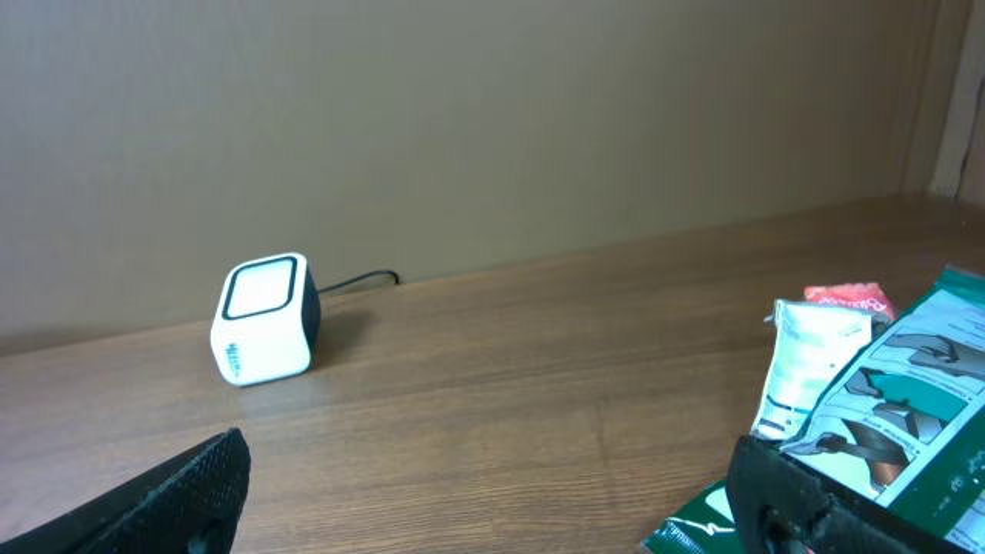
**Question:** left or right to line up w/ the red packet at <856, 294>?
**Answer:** Right

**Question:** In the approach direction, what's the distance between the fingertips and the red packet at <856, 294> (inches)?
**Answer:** 10.9 in

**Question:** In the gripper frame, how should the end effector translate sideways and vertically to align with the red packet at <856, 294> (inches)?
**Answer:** Right: 11.3 in, down: 4.1 in

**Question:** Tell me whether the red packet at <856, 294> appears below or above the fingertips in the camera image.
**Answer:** Above

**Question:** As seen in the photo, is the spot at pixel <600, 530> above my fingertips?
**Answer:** No

